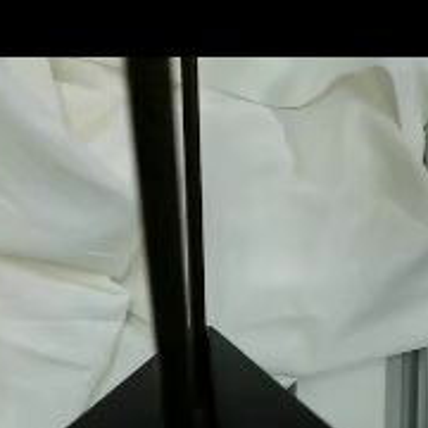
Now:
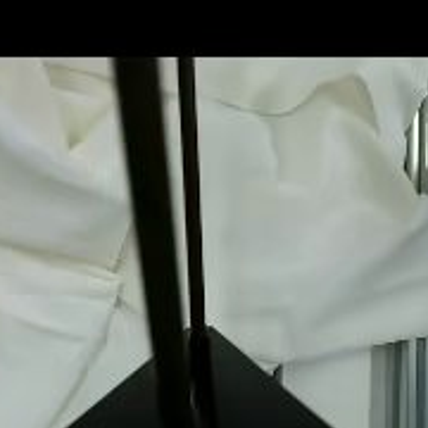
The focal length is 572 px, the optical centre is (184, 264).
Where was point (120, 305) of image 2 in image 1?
[129, 320]
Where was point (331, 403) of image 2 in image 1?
[350, 415]
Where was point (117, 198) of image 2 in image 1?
[126, 203]
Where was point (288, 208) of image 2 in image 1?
[307, 210]
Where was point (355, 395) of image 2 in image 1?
[374, 406]
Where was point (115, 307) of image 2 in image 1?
[124, 326]
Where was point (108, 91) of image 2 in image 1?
[112, 83]
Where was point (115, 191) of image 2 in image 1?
[123, 195]
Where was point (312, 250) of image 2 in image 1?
[334, 256]
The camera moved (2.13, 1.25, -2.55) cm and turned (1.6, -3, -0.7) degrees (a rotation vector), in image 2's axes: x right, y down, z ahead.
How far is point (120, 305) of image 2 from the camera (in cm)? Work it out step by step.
Same point in image 1: (129, 320)
Lens distortion: small
Corrected for the turn = (129, 320) rotated by (-1.6, 3, 0.7) degrees = (158, 335)
Disparity in x = 158 − 120 = 38 px
Pixels from centre = 158 − 184 = -26 px
Depth = (focal length × move right − pixels from centre × move ahead) ÷ disparity = (572 × 2.13 − (-26) × (-2.55)) ÷ 38 = (1218.36 − 66.3) ÷ 38 = 1152.06 ÷ 38 = 30.3 cm
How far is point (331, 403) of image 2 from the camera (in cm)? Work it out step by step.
Same point in image 1: (350, 415)
Lens distortion: small
Corrected for the turn = (350, 415) rotated by (-1.6, 3, 0.7) degrees = (382, 437)
Disparity in x = 382 − 331 = 51 px
Pixels from centre = 382 − 184 = 198 px
Depth = (focal length × move right − pixels from centre × move ahead) ÷ disparity = (572 × 2.13 − 198 × (-2.55)) ÷ 51 = (1218.36 − (-504.9)) ÷ 51 = 1723.26 ÷ 51 = 33.8 cm
